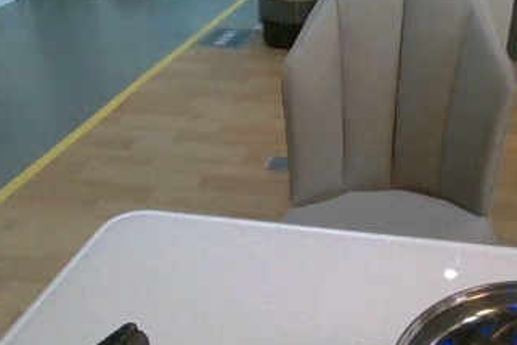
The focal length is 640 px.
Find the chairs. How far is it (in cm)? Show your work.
Location: (397, 97)
Edge pixels: (282, 92), (510, 115)
Size in pixels = sqrt((510 - 282)^2 + (115 - 92)^2) = 229 px
Real size ≈ 46.8 cm
Depth = focal length * real size / size in pixels = 640 * 46.8 / 229 = 130.8 cm
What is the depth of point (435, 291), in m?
0.706
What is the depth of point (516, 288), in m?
0.461
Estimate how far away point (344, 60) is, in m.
1.368
